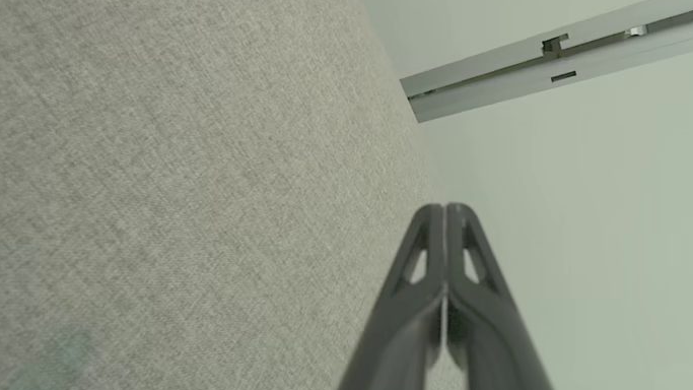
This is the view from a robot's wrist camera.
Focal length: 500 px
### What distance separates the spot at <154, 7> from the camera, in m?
0.195

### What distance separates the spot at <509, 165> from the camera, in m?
0.742

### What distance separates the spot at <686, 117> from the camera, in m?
0.622

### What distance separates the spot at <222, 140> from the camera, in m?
0.209

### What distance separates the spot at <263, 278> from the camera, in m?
0.211

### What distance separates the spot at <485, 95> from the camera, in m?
0.695

